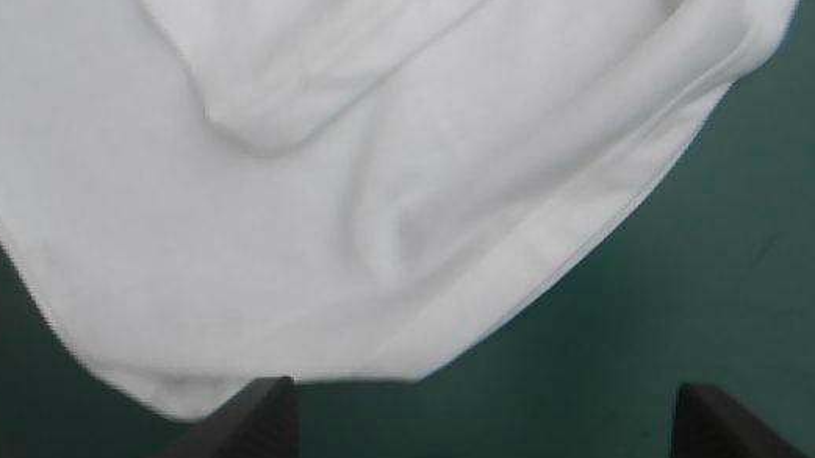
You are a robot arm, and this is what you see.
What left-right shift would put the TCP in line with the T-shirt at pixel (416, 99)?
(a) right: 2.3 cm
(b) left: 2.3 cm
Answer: (b)
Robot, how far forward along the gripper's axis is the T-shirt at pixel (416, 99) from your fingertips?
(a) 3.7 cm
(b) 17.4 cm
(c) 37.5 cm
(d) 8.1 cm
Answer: (b)
